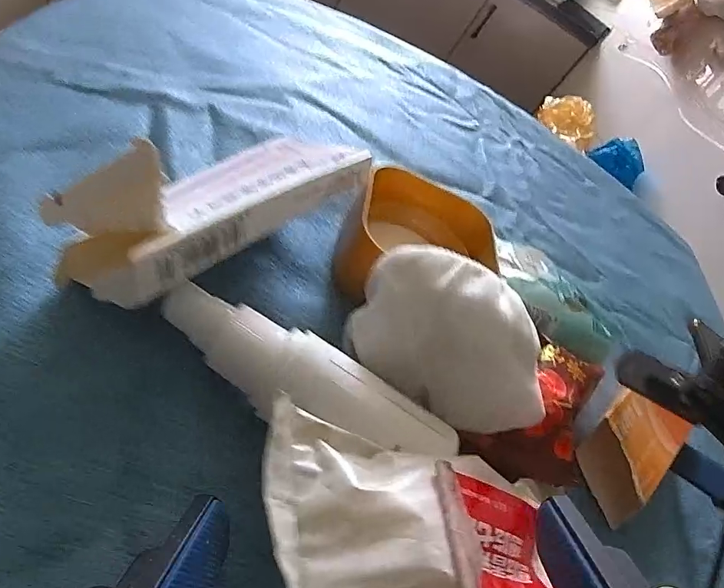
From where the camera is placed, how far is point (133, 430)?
0.391ft

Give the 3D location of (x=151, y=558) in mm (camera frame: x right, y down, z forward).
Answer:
(-44, 52, 78)

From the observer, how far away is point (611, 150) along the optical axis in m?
0.791

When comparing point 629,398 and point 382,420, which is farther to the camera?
point 629,398

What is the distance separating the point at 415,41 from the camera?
4.138 feet

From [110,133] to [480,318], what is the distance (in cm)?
17.7

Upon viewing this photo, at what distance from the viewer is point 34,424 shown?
10.6 cm

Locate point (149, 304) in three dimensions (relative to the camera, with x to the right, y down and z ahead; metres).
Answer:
(-0.070, 0.001, 0.145)

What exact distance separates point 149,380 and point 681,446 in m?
0.273

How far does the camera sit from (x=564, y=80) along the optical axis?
127.1 cm

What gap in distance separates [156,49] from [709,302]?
0.571 meters

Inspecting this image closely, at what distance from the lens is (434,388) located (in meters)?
0.137

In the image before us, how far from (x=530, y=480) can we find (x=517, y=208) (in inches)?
7.84

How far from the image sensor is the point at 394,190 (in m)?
0.206

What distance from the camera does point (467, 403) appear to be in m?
0.138

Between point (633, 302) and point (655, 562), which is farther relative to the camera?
point (633, 302)

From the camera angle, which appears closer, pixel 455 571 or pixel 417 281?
pixel 455 571

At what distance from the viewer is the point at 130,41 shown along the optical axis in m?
0.239

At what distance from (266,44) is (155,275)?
0.828ft

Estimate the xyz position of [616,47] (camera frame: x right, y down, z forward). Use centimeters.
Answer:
(68.2, -72.4, 104.8)

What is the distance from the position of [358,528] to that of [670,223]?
0.844 m

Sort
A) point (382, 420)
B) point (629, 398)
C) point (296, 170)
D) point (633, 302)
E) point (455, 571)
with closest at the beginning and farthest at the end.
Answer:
point (455, 571)
point (382, 420)
point (296, 170)
point (629, 398)
point (633, 302)

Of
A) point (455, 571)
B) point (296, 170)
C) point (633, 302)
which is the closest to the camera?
point (455, 571)
